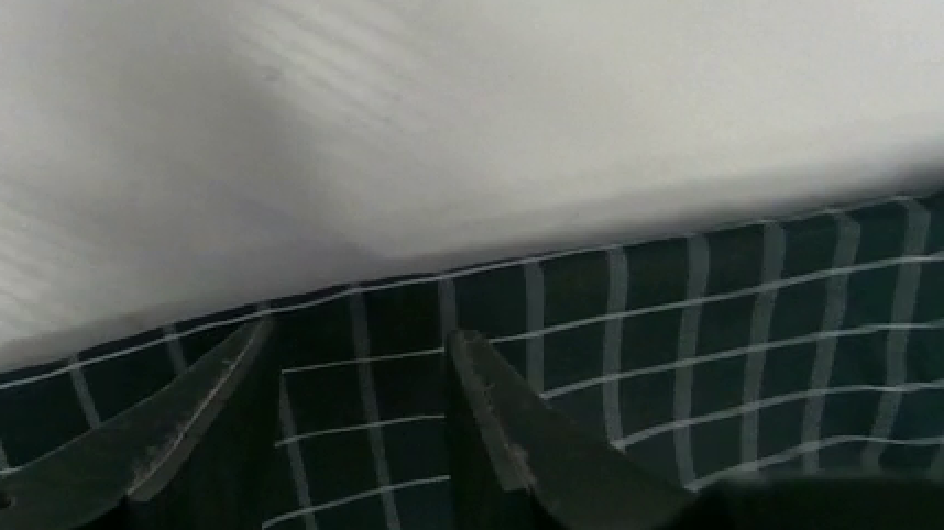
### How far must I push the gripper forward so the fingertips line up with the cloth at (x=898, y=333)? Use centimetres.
3 cm

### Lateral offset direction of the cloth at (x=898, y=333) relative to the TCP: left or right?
right

